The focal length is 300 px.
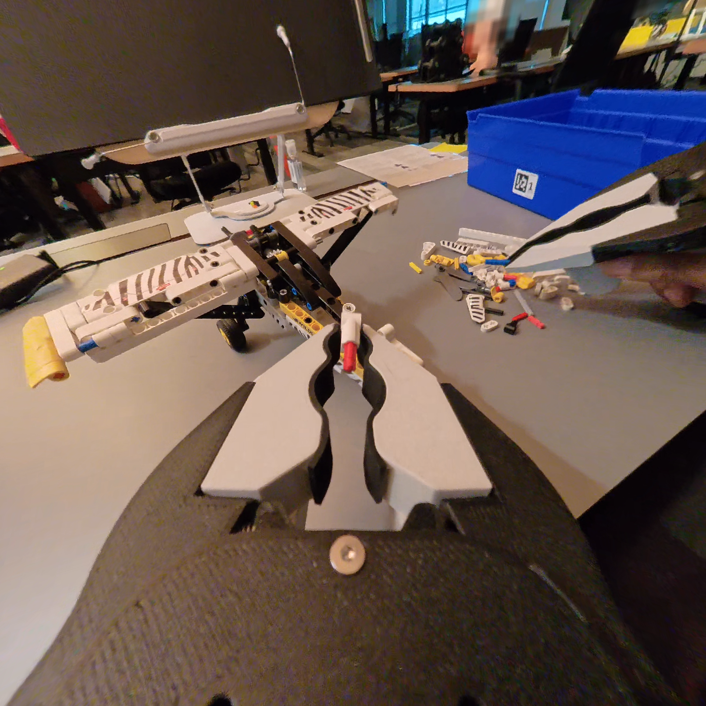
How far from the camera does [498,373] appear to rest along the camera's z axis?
22.6 cm

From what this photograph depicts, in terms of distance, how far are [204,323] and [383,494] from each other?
0.30m

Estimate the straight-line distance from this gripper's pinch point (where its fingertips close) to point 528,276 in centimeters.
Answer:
24.0

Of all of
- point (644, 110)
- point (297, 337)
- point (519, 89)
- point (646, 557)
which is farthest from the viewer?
point (519, 89)

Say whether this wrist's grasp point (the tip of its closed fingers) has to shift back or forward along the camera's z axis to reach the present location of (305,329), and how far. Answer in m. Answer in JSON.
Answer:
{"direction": "forward", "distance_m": 0.040}

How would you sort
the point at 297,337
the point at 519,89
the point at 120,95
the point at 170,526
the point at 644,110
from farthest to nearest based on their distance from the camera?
the point at 519,89, the point at 644,110, the point at 120,95, the point at 297,337, the point at 170,526

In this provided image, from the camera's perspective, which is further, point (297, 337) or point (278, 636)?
point (297, 337)

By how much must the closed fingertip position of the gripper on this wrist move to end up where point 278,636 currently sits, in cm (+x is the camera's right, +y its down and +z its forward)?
(-1.1, 5.4, -11.1)

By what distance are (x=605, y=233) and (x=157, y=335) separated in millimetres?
299

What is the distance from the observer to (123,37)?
0.34 m

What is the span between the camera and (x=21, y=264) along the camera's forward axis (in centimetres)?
40.5

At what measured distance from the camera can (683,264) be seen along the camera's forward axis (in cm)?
19.2

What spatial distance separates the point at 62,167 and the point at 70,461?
78.16 inches

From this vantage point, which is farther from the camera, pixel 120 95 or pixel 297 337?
pixel 120 95

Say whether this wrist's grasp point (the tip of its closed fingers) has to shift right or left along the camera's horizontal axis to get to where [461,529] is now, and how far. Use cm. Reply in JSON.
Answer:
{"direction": "right", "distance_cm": 2.1}

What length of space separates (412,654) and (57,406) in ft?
1.10

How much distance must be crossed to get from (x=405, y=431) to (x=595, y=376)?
21.2 centimetres

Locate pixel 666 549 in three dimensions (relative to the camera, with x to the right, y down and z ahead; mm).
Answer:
(163, 102, 154)

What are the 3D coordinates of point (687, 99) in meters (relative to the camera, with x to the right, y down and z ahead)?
(0.426, -0.323, 0.377)

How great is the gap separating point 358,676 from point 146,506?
0.162 ft

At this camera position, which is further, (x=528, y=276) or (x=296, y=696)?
(x=528, y=276)

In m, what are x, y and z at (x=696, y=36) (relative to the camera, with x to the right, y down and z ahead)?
(2.916, -2.685, 2.511)

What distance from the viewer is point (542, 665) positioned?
3.9 centimetres

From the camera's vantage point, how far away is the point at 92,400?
0.25 meters

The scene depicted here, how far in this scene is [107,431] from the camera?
0.23 m

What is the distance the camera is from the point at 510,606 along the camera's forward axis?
0.04 metres

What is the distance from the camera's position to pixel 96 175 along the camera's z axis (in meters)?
1.51
